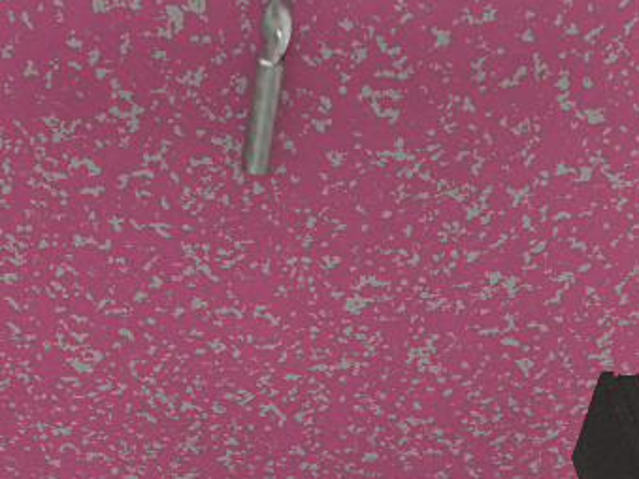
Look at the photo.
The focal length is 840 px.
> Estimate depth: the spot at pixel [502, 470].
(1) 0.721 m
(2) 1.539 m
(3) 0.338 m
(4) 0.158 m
3
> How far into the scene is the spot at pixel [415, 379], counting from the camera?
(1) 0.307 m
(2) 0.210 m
1
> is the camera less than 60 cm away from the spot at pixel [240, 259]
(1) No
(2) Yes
2
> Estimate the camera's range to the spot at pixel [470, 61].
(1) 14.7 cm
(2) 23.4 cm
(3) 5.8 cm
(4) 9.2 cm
2
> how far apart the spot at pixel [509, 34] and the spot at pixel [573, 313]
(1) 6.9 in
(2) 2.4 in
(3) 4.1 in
3
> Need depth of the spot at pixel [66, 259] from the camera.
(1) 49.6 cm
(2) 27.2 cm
2
